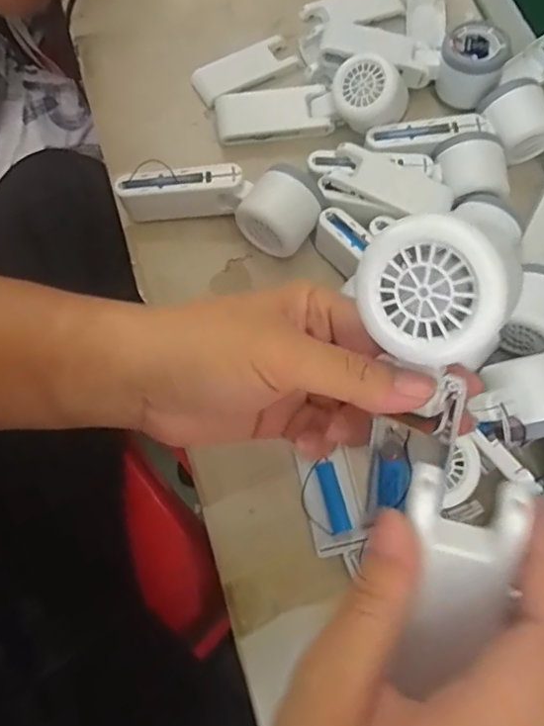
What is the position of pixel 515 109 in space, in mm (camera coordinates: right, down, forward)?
(209, -220, 461)

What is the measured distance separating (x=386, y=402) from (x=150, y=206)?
12.57 inches

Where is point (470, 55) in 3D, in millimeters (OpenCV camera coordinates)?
(176, -273, 473)

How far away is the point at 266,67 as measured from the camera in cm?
52.3

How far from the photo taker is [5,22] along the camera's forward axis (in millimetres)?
764

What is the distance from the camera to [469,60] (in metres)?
0.472

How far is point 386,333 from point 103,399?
129 millimetres

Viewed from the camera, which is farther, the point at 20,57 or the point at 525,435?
the point at 20,57

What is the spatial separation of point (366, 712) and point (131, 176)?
1.308 ft

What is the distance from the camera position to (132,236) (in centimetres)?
49.0

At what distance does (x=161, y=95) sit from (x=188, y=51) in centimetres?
5.3

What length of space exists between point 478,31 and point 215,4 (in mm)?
260

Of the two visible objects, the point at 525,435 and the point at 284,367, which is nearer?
the point at 284,367

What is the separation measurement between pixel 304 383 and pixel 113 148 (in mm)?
388

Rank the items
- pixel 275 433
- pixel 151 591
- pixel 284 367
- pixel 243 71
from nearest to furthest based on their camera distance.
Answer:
pixel 284 367
pixel 275 433
pixel 243 71
pixel 151 591

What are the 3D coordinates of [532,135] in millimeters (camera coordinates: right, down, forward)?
(223, -197, 461)

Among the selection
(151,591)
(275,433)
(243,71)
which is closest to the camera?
(275,433)

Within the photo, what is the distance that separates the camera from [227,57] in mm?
519

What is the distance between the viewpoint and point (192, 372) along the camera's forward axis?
0.762ft

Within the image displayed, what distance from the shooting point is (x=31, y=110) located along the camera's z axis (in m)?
0.693

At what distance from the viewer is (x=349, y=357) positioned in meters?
0.225

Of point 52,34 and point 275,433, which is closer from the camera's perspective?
point 275,433

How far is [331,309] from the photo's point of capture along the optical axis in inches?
10.22
